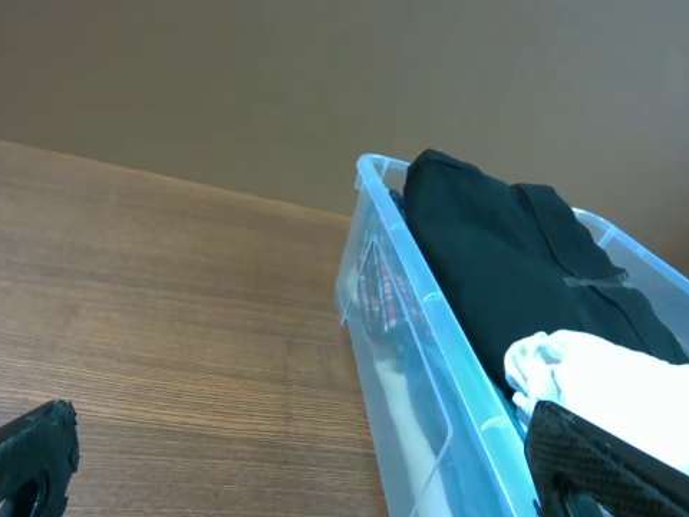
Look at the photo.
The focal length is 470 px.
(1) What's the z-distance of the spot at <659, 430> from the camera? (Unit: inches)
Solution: Around 8.7 in.
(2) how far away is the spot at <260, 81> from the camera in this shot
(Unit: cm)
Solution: 53.7 cm from the camera.
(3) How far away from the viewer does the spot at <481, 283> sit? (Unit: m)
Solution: About 0.329 m from the camera.
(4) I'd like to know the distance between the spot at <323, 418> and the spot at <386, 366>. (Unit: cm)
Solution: Just about 6.1 cm.
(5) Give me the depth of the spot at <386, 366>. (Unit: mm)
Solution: Close to 310 mm.
